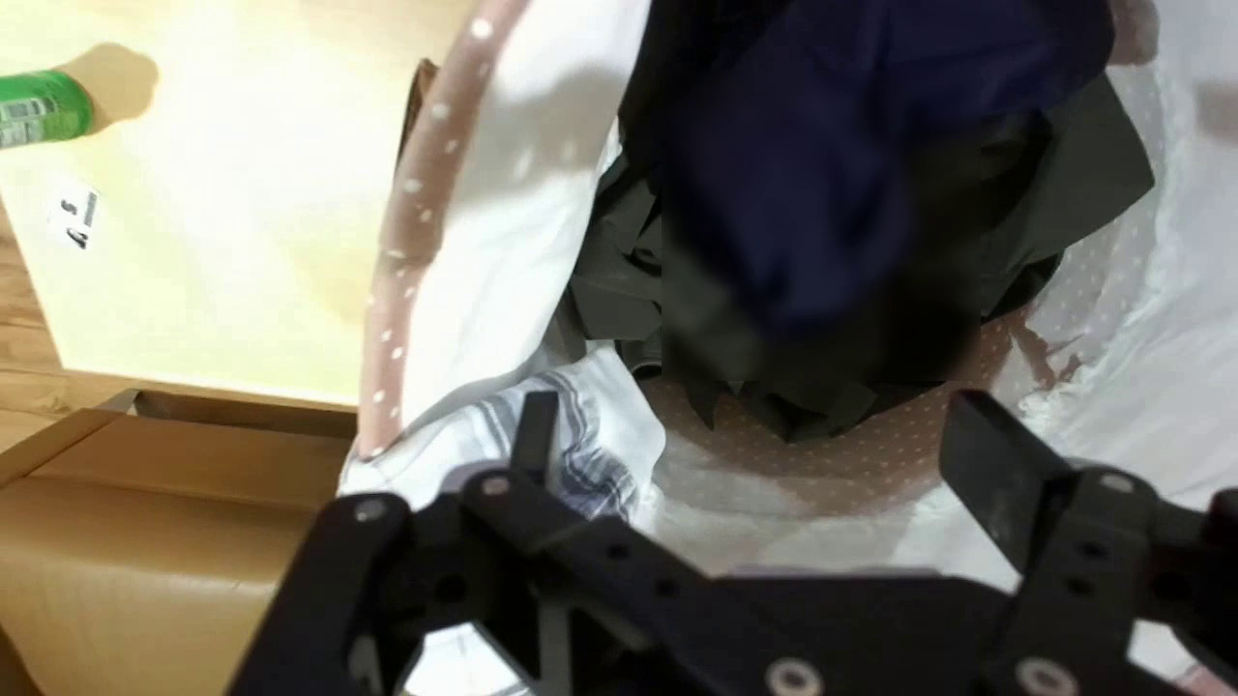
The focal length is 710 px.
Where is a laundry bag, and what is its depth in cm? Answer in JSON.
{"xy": [1106, 361], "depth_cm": 35.6}
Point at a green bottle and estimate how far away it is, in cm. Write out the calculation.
Location: (44, 102)
Endpoints: (38, 71), (48, 140)
Apparent size = √((48 - 38)² + (140 - 71)²) = 70 px
Physical size ≈ 6.9 cm
Depth = focal length · physical size / apparent size = 710 · 6.9 / 70 = 70.0 cm
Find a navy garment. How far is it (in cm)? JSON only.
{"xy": [866, 78], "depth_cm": 31.0}
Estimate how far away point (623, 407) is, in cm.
39.1
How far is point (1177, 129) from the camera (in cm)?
31.7
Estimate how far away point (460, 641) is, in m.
0.273
